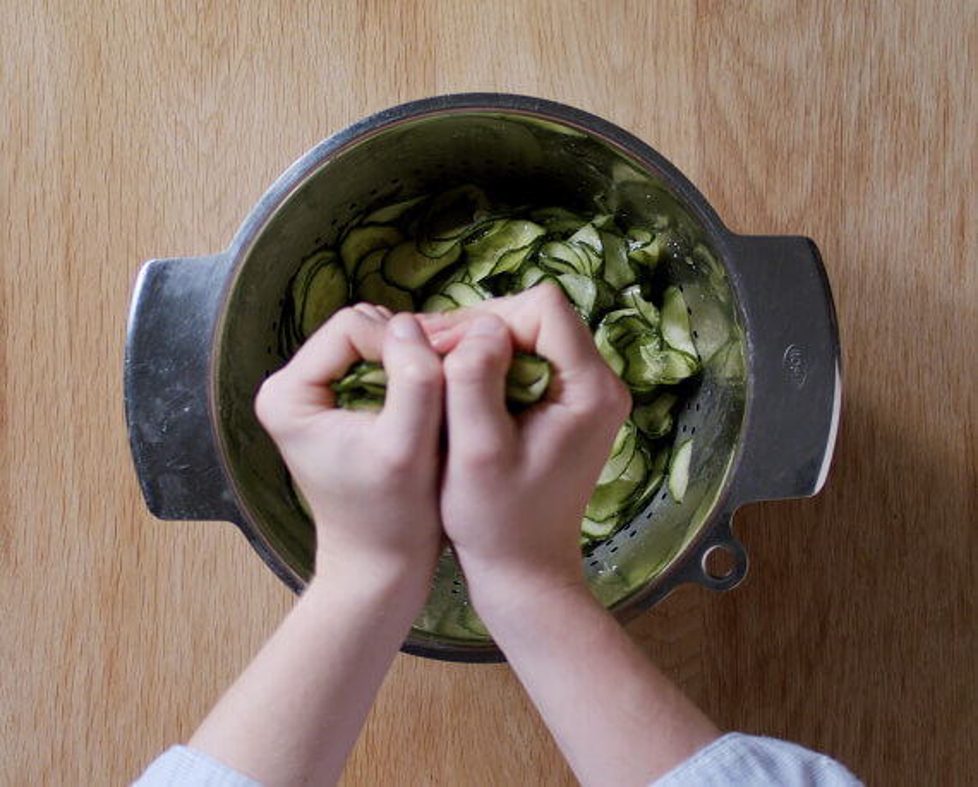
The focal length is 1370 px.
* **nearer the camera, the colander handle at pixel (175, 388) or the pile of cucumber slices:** the colander handle
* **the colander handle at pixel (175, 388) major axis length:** 4.5 in
